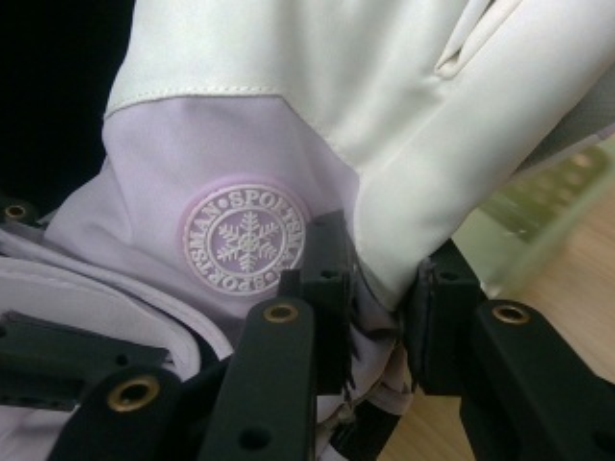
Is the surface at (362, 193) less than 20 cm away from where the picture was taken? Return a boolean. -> true
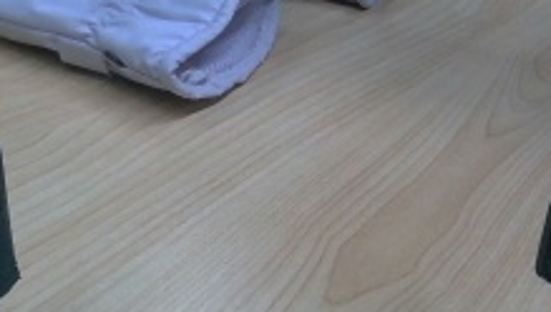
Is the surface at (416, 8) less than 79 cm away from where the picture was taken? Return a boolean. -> true
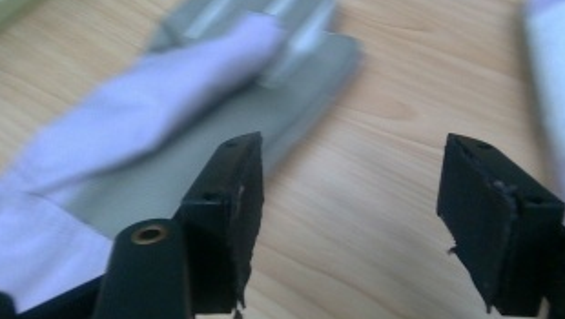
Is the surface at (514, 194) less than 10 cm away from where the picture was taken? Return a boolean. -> true
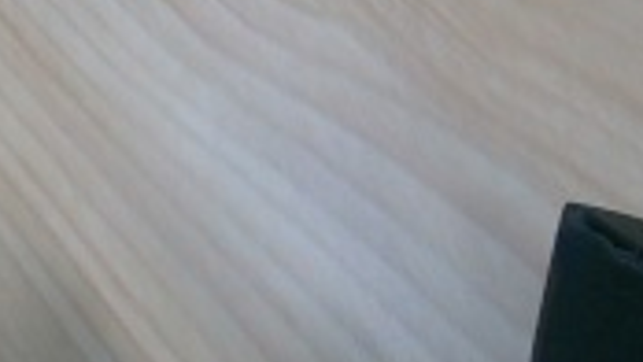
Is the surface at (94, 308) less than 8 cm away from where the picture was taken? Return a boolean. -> false
